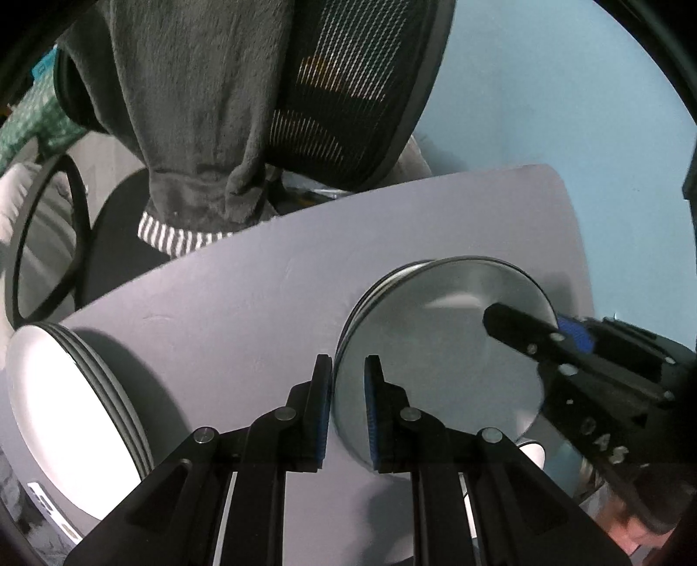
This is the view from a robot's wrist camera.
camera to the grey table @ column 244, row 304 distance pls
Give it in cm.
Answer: 16.0 centimetres
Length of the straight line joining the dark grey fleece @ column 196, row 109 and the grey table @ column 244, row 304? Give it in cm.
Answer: 21.5 centimetres
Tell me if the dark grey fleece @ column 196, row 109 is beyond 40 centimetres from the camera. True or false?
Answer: False
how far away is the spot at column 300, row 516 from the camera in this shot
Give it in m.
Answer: 0.165 metres
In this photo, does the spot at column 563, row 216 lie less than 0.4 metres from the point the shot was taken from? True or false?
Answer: True
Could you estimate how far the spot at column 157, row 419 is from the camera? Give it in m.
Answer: 0.143 metres
